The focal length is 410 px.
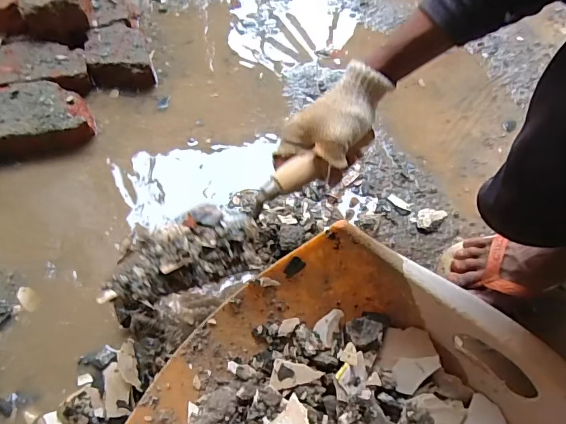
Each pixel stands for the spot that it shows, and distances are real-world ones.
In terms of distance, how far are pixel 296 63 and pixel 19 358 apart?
2.067 feet

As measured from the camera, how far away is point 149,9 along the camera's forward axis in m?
0.782

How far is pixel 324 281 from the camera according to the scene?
0.392 m

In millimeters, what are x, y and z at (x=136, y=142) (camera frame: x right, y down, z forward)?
(-239, -114, 640)

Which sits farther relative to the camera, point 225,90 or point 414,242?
point 225,90

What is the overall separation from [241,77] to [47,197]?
38.3cm

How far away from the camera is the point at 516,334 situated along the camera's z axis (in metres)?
0.369

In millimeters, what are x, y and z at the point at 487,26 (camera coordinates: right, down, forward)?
(194, -179, 410)

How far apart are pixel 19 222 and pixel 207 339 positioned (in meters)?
0.361

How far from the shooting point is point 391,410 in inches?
15.82

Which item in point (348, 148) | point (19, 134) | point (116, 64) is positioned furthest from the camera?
point (116, 64)

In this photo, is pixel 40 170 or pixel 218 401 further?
pixel 40 170

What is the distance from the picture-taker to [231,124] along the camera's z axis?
2.242 feet

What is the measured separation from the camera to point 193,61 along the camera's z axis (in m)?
0.723

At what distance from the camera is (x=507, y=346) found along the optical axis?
36.9cm

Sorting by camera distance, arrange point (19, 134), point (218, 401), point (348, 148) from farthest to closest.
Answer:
point (19, 134) → point (348, 148) → point (218, 401)

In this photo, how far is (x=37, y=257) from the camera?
0.522 meters

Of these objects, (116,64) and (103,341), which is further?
(116,64)

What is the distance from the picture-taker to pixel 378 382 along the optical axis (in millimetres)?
398

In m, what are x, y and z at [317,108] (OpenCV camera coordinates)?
(0.035, -0.108, 0.427)

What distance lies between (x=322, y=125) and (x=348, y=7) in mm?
556

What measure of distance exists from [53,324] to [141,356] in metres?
0.121

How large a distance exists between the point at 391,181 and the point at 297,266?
0.314 metres
